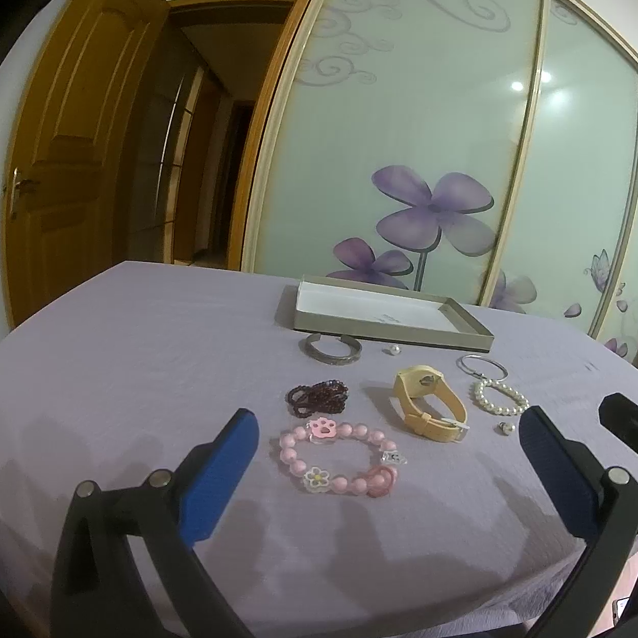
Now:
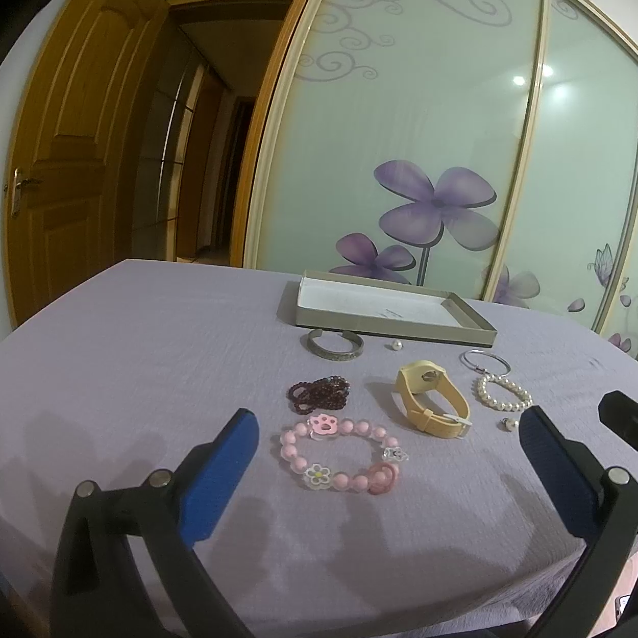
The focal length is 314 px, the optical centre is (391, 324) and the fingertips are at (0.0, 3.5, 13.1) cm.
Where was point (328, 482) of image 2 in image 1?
[327, 485]
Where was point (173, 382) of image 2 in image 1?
[170, 386]
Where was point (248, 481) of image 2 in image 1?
[246, 484]
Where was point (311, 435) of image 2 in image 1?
[310, 438]
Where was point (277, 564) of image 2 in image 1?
[272, 567]
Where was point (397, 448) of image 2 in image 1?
[396, 452]
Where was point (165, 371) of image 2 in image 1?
[162, 376]
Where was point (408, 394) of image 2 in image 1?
[406, 398]
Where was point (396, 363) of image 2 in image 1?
[394, 368]
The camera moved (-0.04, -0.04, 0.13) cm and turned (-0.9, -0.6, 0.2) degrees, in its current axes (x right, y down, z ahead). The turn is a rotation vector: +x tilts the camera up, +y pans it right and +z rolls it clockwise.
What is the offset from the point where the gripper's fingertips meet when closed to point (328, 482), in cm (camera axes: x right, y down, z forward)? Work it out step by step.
In image 1: (327, 485)
Lens distortion: too large to triangulate
Depth ≈ 18.1 cm
Right of the camera ≈ -4.0 cm
Down from the camera ≈ 10.1 cm
From the fingertips = (right, down, depth) − fingertips = (-4.0, 10.1, 18.1) − (0.0, 3.5, 13.1) = (-4.0, 6.6, 5.0) cm
Is that point where the fingertips would close? no
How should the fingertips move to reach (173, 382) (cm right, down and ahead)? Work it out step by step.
In image 1: (170, 386)
Lens distortion: too large to triangulate
Depth ≈ 22.8 cm
Right of the camera ≈ -19.5 cm
Down from the camera ≈ 5.2 cm
From the fingertips = (right, down, depth) − fingertips = (-19.5, 5.2, 22.8) − (0.0, 3.5, 13.1) = (-19.5, 1.7, 9.7) cm
Is that point where the fingertips would close? no
